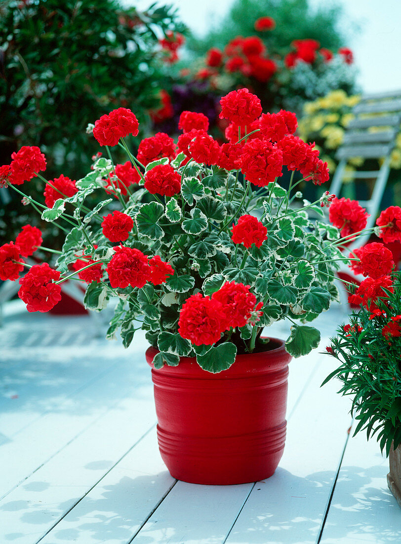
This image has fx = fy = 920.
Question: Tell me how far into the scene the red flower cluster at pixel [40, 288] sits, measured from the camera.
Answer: Depth: 1.53 metres.

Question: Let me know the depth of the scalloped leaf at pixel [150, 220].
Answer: It's 1.61 metres away.

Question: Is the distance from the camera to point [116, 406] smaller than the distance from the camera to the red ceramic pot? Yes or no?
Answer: No

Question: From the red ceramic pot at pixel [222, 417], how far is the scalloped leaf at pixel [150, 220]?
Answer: roughly 0.37 metres

